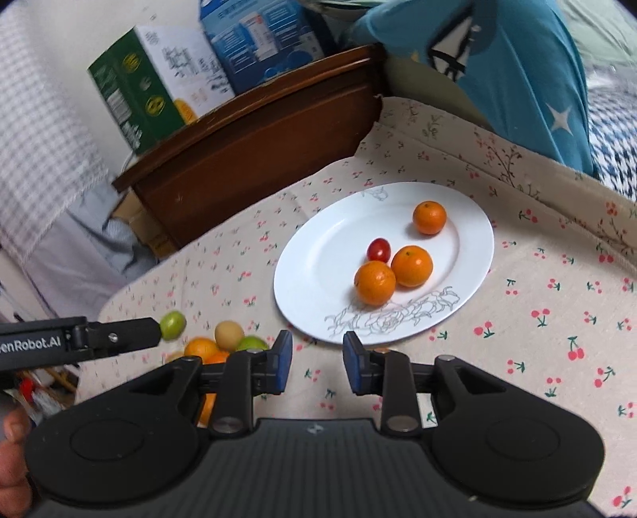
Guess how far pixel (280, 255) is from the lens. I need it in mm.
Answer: 336
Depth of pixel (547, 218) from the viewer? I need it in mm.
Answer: 186
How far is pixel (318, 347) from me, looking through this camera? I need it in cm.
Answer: 22.4
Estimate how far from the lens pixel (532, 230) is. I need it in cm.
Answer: 20.4
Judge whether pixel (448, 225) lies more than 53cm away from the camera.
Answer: No
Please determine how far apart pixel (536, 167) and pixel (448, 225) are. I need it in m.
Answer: 0.102
